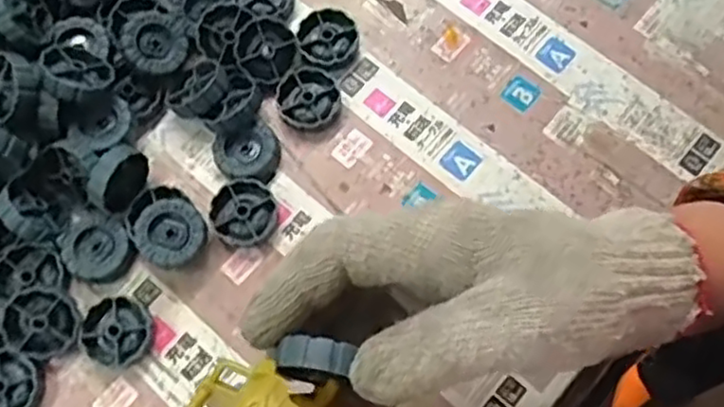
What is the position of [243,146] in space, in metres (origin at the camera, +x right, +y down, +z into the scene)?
(-0.071, -0.034, 0.412)

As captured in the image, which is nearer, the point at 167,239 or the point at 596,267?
the point at 596,267

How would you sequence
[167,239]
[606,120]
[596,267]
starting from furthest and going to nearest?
[606,120] > [167,239] > [596,267]

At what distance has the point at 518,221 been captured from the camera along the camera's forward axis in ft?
0.873

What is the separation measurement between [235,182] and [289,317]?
0.505 feet

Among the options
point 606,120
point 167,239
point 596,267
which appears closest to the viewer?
point 596,267

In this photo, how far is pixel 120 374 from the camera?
1.250 ft

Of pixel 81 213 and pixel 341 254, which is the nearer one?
pixel 341 254

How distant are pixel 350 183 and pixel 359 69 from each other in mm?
77

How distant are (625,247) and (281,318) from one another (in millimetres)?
138

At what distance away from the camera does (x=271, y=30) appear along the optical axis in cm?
41.8

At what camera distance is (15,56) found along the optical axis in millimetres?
381

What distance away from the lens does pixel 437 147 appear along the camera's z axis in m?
0.420

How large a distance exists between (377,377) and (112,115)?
246 mm

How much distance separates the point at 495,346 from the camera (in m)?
0.245

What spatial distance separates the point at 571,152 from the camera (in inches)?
16.40

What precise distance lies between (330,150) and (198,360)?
14.5 centimetres

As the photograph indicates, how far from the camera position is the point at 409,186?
0.413 m

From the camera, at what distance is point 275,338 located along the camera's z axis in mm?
270

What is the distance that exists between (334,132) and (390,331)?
0.610 feet

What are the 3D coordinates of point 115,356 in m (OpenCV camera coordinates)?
(-0.135, 0.084, 0.376)

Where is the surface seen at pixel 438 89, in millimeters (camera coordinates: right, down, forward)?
(48, -72, 432)

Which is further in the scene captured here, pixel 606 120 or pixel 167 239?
pixel 606 120
